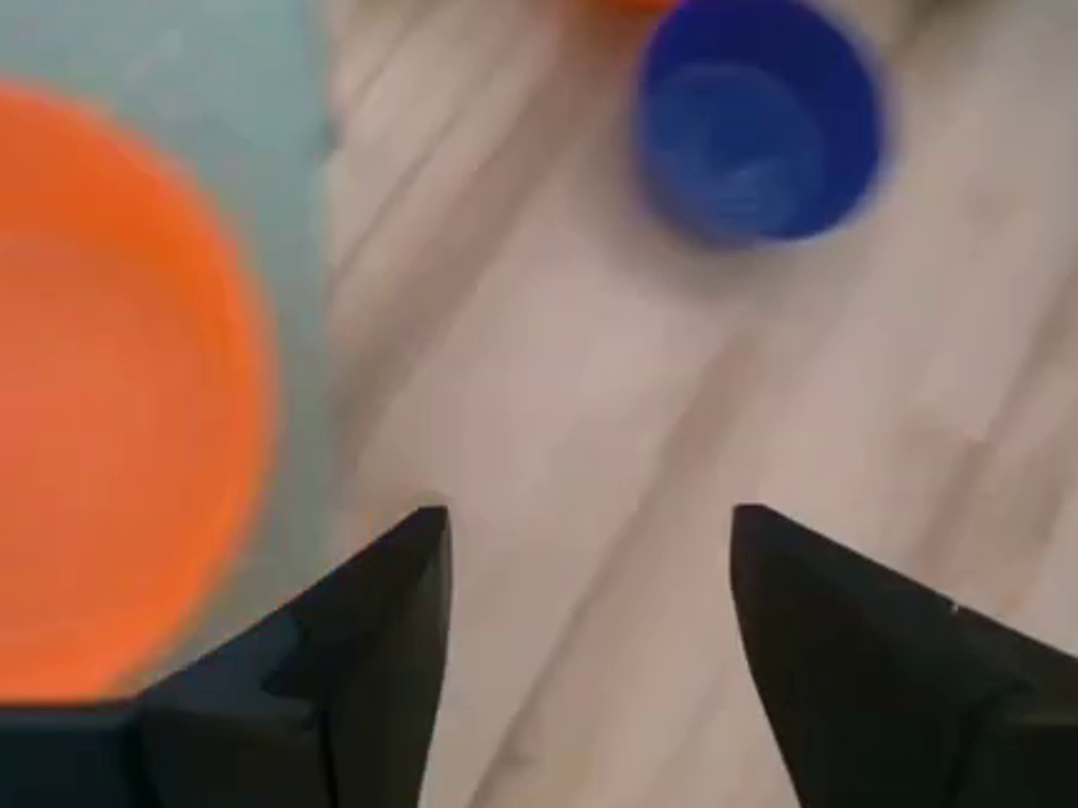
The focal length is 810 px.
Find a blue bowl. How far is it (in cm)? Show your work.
Location: (764, 126)
Opposite edges: (639, 113), (884, 113)
Size in the image = 884 - 639 = 245 px
Physical size ≈ 10.8 cm
Distance from the camera = focal length × physical size / size in the image = 810 × 10.8 / 245 = 35.7 cm
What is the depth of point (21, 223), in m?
0.174
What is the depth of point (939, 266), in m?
0.397
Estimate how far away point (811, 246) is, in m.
0.386
